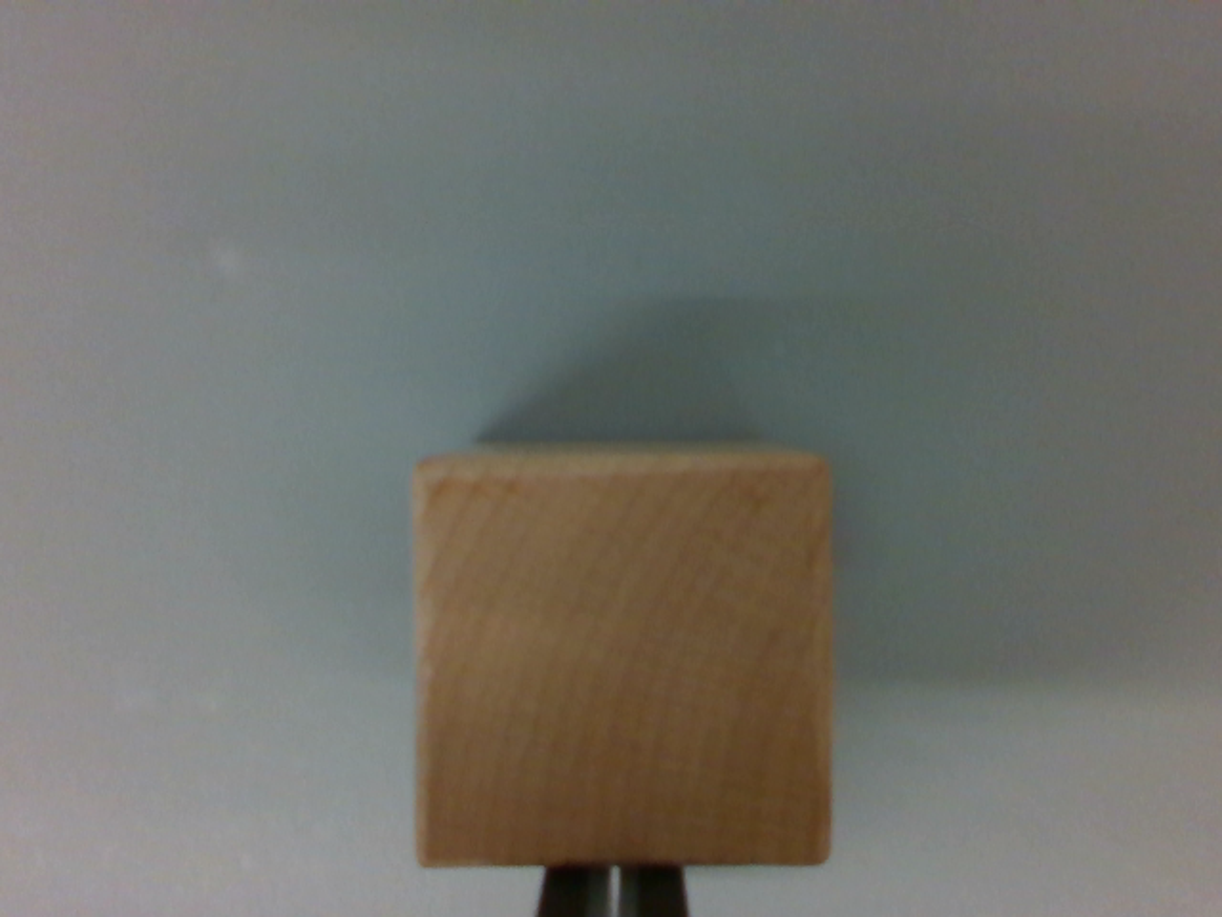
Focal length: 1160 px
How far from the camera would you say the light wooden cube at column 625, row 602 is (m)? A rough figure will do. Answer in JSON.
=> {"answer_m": 0.12}
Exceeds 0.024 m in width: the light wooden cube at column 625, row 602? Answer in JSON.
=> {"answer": true}
